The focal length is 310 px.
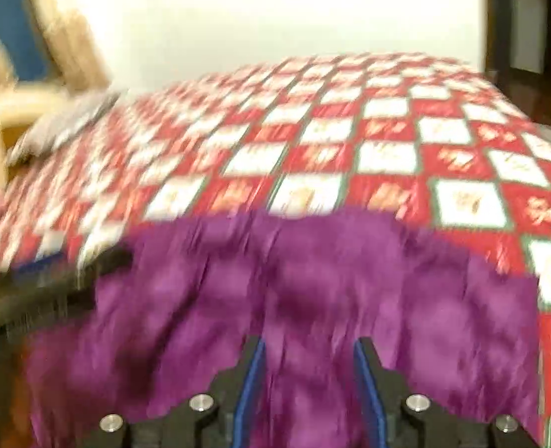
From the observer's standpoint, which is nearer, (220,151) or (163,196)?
(163,196)

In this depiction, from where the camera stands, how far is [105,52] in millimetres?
1641

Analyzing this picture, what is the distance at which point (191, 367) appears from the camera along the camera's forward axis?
0.677 feet

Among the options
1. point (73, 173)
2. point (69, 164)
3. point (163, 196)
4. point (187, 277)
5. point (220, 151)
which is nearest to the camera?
point (187, 277)

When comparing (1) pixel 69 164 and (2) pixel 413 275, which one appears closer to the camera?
(2) pixel 413 275

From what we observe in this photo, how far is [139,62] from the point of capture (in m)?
1.92

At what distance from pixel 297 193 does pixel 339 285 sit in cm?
18.4

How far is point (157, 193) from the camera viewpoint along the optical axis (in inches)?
19.16

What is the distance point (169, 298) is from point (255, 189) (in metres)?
0.22

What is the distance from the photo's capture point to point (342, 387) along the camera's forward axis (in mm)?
166

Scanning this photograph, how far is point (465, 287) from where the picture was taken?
0.649 ft

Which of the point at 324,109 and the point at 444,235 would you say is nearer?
the point at 444,235

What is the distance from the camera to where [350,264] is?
0.24 metres

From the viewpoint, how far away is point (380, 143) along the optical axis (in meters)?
0.46

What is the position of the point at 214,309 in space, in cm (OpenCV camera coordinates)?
(-5.1, 6.9, 24.0)

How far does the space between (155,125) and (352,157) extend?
69.8 centimetres

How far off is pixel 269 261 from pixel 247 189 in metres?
0.18

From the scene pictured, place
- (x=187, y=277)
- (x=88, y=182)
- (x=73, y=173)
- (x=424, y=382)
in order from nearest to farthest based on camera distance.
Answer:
(x=424, y=382), (x=187, y=277), (x=88, y=182), (x=73, y=173)

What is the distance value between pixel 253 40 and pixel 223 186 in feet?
5.75

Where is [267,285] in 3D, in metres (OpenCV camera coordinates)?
(-0.007, 0.051, 0.248)

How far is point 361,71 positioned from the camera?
885mm

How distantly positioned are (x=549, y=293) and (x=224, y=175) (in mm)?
451

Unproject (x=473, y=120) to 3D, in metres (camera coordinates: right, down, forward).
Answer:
(0.373, -0.218, 0.481)
